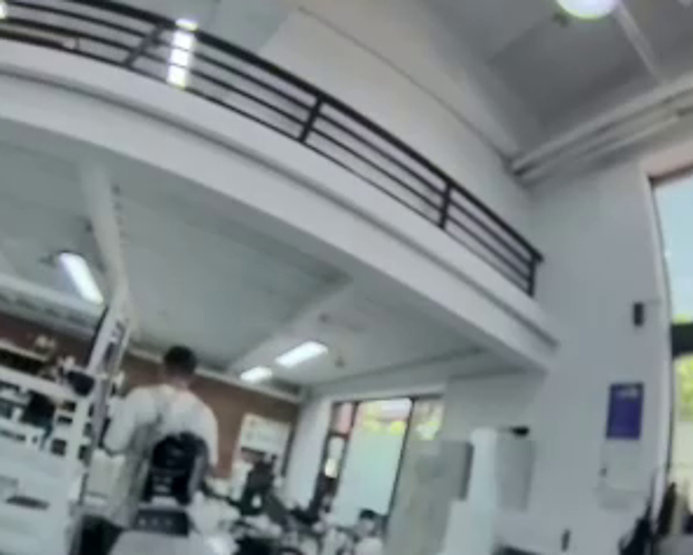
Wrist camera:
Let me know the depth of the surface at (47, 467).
In this image, the depth of the surface at (47, 467) is roughly 1.20 metres.
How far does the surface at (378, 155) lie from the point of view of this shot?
In camera coordinates, the surface at (378, 155) has a depth of 2.95 metres.
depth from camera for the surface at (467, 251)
Looking through the camera, the surface at (467, 251) is about 2.59 metres away.
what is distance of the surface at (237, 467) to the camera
The surface at (237, 467) has a depth from the camera of 5.40 metres.
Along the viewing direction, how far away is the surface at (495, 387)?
Judging by eye, the surface at (495, 387) is 3.37 metres from the camera.
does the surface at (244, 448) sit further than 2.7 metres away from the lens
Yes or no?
Yes
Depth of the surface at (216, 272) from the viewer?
The surface at (216, 272) is at a depth of 3.39 metres.
